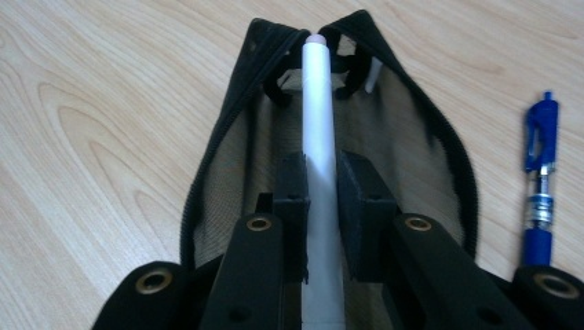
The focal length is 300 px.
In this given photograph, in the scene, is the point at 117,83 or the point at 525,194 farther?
the point at 117,83

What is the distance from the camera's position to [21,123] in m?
0.197

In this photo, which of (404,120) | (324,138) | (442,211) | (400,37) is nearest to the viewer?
(324,138)

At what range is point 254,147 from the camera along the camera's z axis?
0.186m

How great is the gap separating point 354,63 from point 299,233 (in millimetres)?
127

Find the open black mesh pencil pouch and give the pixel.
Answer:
(236, 138)

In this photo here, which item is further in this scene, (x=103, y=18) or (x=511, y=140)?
(x=103, y=18)

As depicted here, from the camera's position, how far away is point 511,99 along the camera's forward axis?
196 mm

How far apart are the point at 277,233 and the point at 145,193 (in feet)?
0.443

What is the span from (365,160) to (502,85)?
0.539 ft

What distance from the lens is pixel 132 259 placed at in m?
0.162

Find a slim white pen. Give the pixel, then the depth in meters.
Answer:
(317, 131), 0.117 meters

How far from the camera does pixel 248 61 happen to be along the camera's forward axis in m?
0.130

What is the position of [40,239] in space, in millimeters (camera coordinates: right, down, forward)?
(-141, 42, 168)

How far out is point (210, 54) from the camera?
216 mm

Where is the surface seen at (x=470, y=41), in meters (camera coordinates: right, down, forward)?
(0.131, -0.090, 0.216)

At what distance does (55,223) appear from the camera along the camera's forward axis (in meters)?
0.171

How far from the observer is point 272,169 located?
18.0 cm

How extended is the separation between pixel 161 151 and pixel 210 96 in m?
0.048
